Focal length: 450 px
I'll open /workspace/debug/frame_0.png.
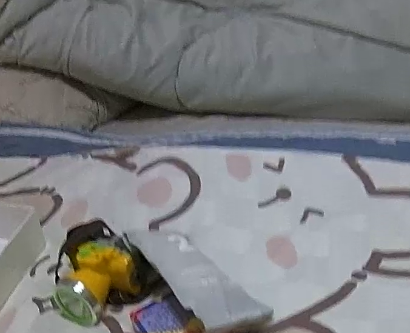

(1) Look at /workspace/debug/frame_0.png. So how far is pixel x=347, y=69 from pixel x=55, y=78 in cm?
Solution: Roughly 47.3 cm in a straight line.
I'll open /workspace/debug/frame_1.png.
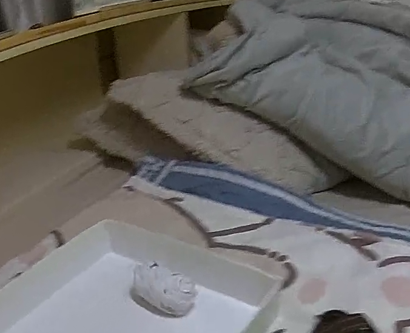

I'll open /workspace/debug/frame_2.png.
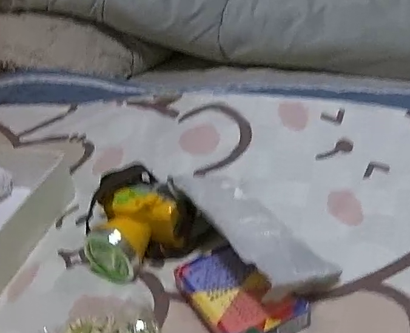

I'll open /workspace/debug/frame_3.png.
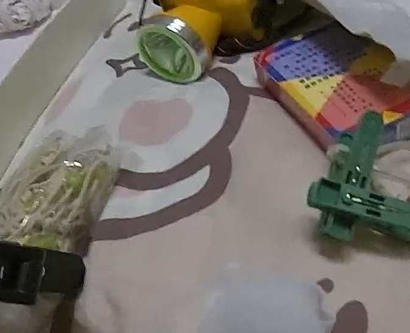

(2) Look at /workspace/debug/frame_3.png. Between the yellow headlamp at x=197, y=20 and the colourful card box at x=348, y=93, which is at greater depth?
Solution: I think the yellow headlamp.
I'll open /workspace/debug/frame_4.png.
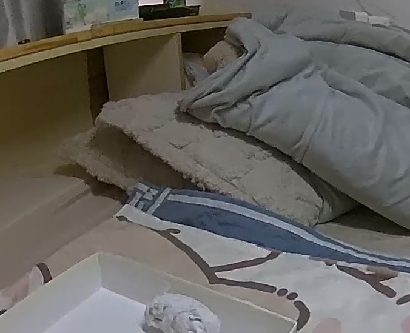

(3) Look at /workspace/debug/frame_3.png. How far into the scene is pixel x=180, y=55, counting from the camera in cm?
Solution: It's about 27.6 cm away.
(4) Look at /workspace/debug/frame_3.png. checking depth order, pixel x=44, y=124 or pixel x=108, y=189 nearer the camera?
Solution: The closer one is pixel x=108, y=189.
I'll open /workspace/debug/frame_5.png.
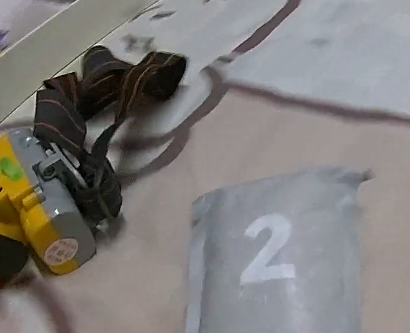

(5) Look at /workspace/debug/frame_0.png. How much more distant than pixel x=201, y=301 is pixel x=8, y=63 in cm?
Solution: By about 40.3 cm.
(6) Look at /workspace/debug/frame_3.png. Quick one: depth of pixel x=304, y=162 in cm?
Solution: Maybe 21.5 cm.
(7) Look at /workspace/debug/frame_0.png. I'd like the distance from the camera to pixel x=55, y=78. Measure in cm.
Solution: The camera is 75.0 cm from pixel x=55, y=78.
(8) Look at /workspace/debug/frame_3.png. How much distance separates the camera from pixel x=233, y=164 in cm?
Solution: I'd say 22.8 cm.
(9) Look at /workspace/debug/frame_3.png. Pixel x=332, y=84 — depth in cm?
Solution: 21.9 cm from the camera.
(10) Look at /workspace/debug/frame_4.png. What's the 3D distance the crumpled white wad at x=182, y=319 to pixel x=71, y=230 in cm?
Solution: approx 35.1 cm
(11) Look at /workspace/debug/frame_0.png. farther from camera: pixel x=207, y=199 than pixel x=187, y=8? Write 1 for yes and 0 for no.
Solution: 0
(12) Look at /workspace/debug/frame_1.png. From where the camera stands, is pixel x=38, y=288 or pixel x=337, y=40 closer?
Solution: Pixel x=38, y=288 is closest.
